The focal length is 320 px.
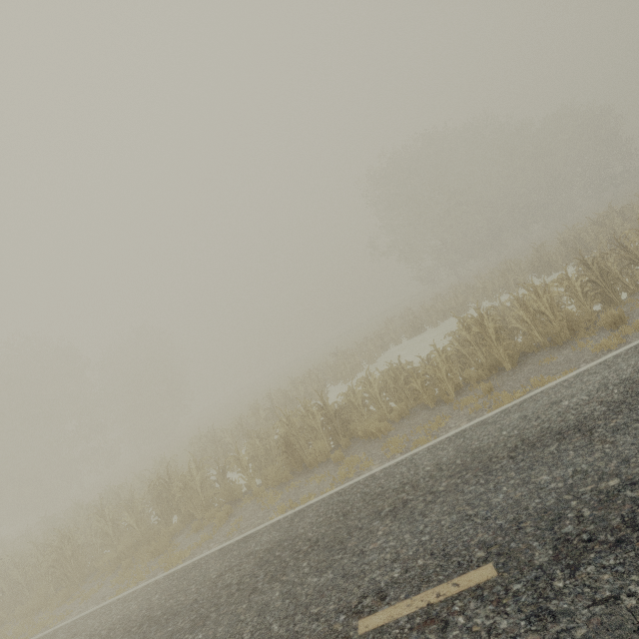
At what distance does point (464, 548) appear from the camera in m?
4.08

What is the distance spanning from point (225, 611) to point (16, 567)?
1350 cm

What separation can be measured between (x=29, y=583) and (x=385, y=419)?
1474 centimetres

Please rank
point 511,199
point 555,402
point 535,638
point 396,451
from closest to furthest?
1. point 535,638
2. point 555,402
3. point 396,451
4. point 511,199

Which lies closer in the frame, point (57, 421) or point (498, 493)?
point (498, 493)

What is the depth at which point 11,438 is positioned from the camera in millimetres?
32156

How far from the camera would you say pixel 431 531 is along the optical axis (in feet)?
15.2

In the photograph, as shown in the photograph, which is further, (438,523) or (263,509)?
(263,509)

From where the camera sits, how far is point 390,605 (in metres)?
3.88

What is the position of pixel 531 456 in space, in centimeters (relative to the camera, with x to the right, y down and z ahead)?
(333, 216, 502)

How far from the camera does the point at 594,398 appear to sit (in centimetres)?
559

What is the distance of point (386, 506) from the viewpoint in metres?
5.77

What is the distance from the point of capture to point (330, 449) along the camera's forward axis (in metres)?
10.5

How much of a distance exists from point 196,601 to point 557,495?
6537 millimetres

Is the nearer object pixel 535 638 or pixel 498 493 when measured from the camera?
pixel 535 638

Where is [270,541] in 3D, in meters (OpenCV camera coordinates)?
(-1.05, 4.70, 6.76)

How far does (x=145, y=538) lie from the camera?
1095 centimetres

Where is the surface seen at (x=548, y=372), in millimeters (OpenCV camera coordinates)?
(5564, 1297, 7758)

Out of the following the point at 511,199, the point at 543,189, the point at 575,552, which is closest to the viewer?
the point at 575,552
